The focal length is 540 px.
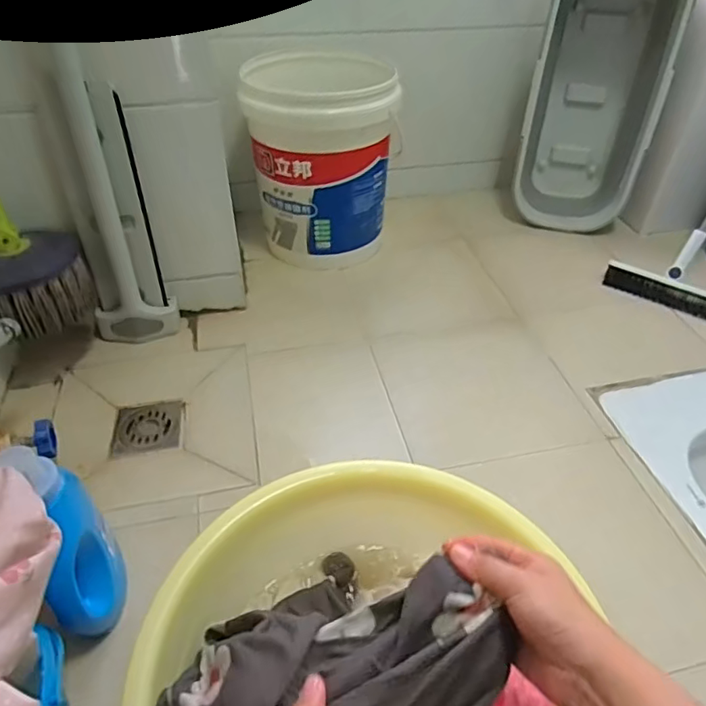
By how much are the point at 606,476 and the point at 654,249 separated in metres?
0.742

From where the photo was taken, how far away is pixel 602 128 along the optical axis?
1.265 m

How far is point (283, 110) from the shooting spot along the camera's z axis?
89.7cm

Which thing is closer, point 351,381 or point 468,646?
point 468,646

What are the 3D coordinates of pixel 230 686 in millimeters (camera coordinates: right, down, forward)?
(-84, 229, 370)

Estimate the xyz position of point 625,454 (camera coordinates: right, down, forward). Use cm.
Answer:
(40.0, 15.0, 79.0)

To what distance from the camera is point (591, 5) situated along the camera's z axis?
1188mm

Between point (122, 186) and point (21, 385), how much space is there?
1.264 ft

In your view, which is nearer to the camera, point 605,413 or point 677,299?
point 605,413

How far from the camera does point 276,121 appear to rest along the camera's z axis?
0.920 meters

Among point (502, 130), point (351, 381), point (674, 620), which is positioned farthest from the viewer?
point (502, 130)

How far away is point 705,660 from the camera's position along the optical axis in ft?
1.905

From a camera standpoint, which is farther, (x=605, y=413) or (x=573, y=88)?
(x=573, y=88)

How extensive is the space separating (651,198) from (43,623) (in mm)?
1330

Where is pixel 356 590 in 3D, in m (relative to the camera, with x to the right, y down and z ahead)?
(0.004, 0.256, 0.581)

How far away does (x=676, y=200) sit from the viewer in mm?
1176

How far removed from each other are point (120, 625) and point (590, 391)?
2.486 ft

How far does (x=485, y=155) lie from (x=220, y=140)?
70.9 centimetres

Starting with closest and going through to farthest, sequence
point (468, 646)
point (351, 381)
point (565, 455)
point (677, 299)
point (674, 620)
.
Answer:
point (468, 646)
point (674, 620)
point (565, 455)
point (351, 381)
point (677, 299)

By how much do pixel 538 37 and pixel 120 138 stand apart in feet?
2.869

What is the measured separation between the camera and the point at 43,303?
77.4cm

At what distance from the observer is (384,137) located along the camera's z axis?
997 millimetres

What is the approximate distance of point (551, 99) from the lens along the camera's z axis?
125.8 centimetres
